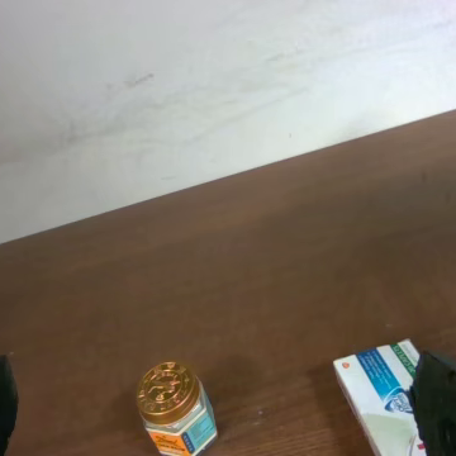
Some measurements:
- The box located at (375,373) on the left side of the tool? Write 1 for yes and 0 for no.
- 0
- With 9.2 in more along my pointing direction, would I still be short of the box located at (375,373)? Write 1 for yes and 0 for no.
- 0
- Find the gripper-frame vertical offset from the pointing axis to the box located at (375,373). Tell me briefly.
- It's 4.5 in down in the gripper's frame.
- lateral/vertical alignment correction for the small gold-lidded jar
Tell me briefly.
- Roughly 0.9 in to the left and 4.9 in down.
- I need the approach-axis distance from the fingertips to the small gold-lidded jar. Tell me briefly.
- 3.7 in in the pointing direction.
